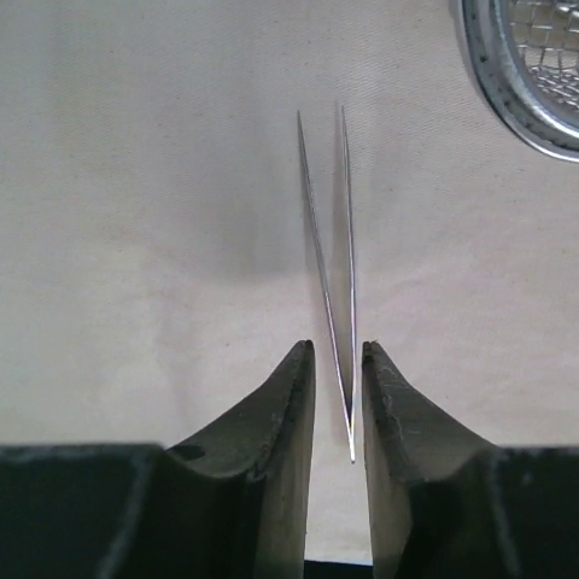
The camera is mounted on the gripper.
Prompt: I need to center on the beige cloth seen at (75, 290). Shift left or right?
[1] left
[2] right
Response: 1

